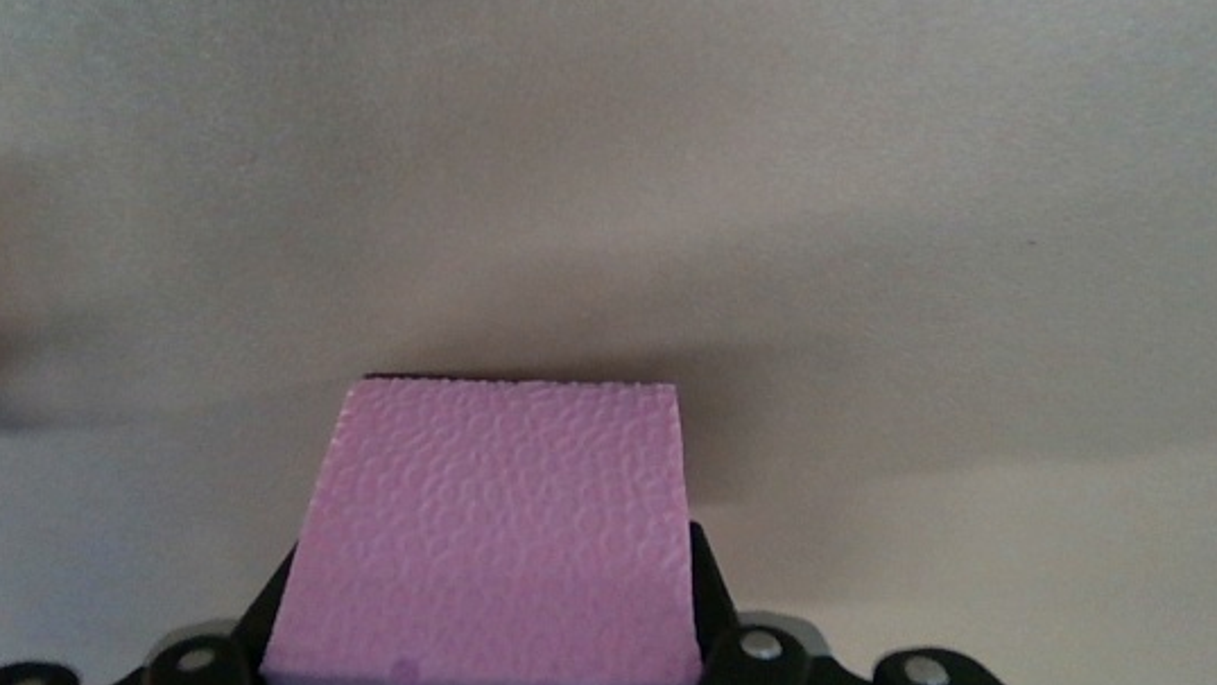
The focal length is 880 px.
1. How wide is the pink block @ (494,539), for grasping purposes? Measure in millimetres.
about 56 millimetres
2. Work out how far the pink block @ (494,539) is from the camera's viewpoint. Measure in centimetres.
about 12.7 centimetres
